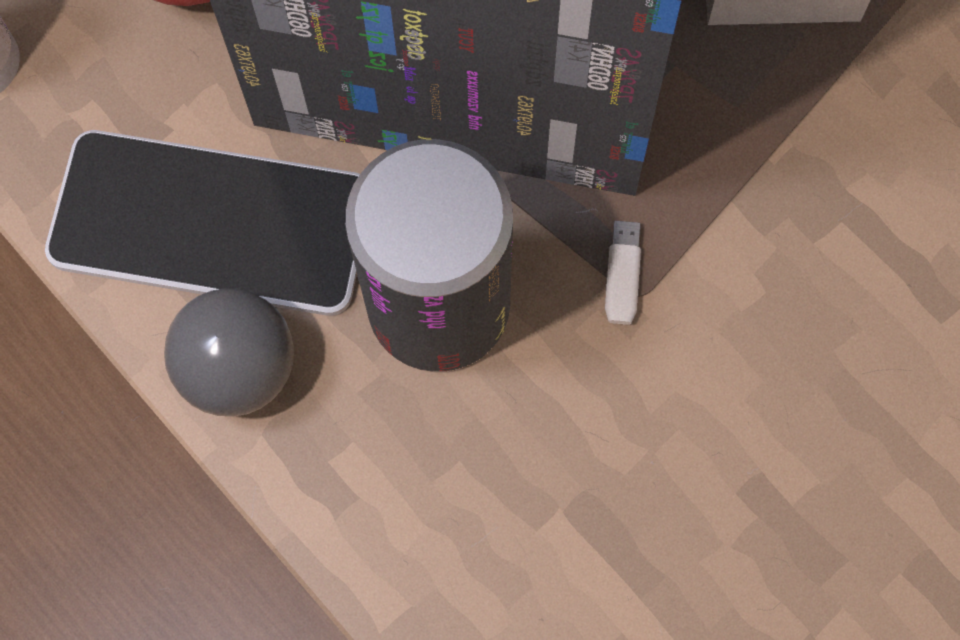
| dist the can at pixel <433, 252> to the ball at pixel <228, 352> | 0.113 meters |
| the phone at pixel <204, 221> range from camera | 0.749 meters |
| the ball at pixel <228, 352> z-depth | 0.681 meters |
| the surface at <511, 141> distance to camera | 0.723 meters |
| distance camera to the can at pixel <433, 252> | 0.623 meters |
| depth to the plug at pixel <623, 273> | 0.738 meters |
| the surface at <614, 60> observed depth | 0.627 meters |
